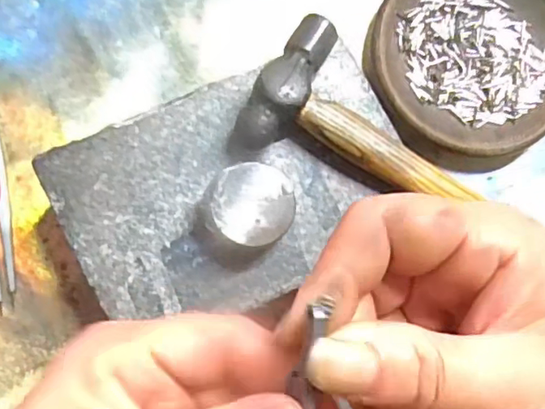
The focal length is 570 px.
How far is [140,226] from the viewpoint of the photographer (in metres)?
0.242

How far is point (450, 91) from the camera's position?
32.6 centimetres

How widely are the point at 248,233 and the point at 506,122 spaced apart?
0.181 m

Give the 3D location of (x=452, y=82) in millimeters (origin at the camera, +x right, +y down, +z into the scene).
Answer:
(102, -69, 327)

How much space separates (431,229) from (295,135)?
0.108 meters

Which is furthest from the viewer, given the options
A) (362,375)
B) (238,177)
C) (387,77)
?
(387,77)

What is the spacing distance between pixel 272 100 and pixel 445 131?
4.86 inches

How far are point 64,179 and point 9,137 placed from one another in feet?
0.270

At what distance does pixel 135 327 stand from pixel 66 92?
184 millimetres

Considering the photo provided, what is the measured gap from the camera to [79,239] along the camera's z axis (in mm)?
237

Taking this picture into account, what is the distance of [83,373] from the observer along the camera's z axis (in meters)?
0.155

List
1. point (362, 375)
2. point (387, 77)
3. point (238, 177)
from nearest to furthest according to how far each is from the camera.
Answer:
point (362, 375)
point (238, 177)
point (387, 77)

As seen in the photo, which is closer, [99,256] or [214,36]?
[99,256]

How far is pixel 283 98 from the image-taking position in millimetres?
236

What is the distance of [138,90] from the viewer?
0.313 m

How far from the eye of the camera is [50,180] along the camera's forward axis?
9.46 inches

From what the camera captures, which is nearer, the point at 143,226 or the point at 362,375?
the point at 362,375

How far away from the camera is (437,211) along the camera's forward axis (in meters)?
0.157

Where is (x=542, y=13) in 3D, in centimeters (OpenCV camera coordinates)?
(15.4, -10.9, 33.2)

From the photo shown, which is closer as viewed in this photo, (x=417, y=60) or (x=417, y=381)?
(x=417, y=381)

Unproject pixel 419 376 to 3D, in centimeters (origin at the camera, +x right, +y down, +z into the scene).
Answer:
(3.5, 4.1, 13.8)

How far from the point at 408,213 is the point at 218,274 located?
0.107 metres

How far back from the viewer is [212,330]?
0.529 feet
